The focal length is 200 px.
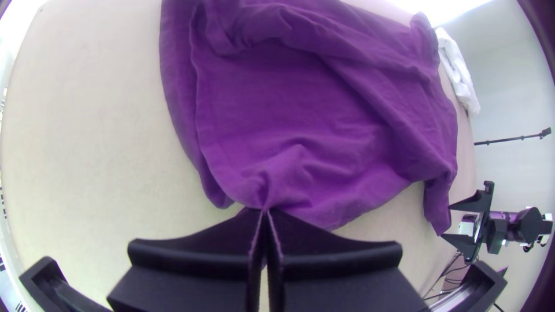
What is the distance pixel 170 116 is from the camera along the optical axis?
15.3cm

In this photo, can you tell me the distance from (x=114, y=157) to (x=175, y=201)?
2.68 inches

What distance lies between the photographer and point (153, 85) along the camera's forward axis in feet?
0.492

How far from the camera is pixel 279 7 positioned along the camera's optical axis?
0.136 m

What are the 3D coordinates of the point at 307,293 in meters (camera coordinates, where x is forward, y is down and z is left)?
(0.034, 0.028, -0.009)

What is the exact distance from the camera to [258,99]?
0.173 metres

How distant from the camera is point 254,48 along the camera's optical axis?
17.2 centimetres

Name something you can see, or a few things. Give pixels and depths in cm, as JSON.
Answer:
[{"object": "t-shirt", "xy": [300, 104], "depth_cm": 18.4}]

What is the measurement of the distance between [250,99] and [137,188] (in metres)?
0.124

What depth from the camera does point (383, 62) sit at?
21.0 cm

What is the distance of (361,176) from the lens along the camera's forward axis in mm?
184

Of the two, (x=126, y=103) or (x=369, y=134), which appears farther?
(x=369, y=134)

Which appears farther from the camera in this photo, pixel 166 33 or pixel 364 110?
pixel 364 110

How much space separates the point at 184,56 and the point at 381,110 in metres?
0.212

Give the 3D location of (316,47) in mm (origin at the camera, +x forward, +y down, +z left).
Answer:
(178, -117, -55)

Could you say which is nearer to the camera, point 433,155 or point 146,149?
point 146,149

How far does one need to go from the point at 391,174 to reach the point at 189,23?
27.0 cm

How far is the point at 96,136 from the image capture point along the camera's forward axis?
13.1 cm
